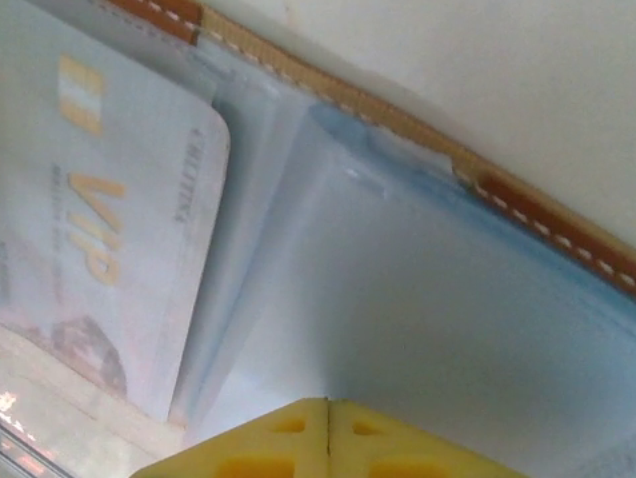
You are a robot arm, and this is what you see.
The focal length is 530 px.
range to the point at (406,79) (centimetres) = 7
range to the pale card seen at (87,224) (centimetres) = 11
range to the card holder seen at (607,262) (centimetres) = 7
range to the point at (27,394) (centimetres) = 18
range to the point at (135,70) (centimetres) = 8
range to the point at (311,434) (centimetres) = 8
